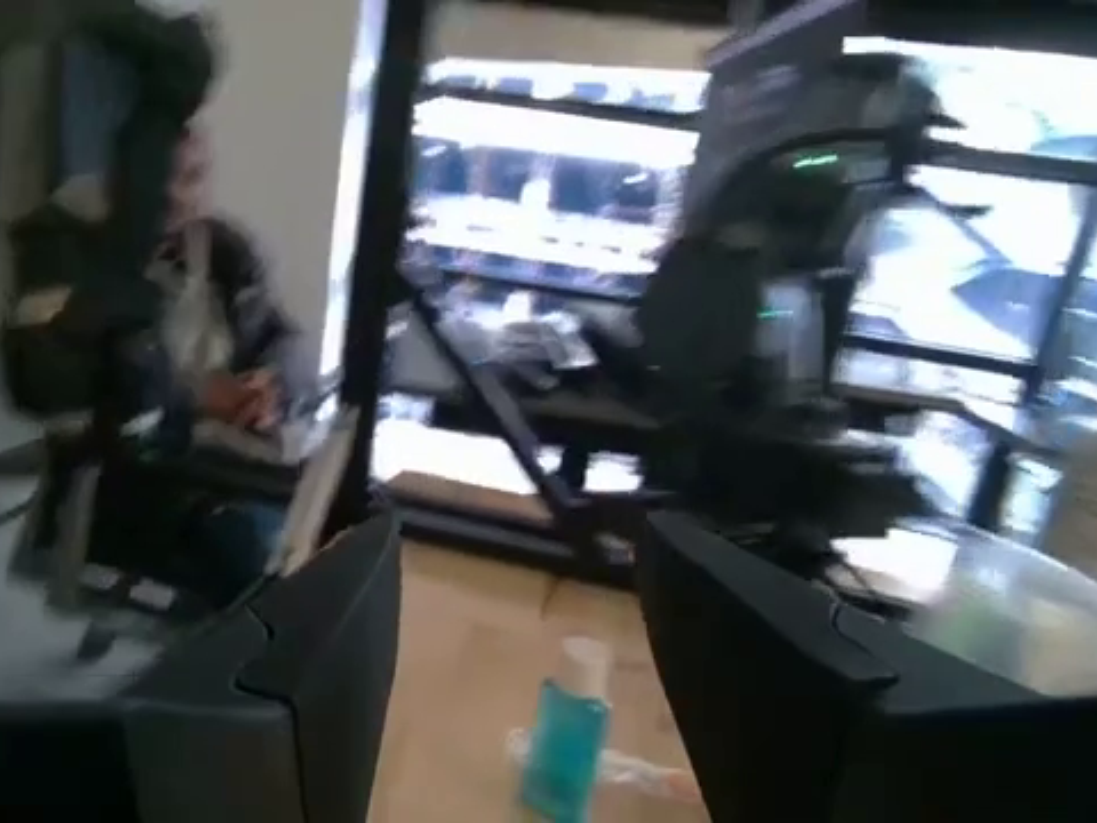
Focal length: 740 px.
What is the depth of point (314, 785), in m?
0.064
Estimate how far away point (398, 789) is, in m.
0.367
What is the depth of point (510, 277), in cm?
344.7
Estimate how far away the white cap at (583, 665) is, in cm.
33.9
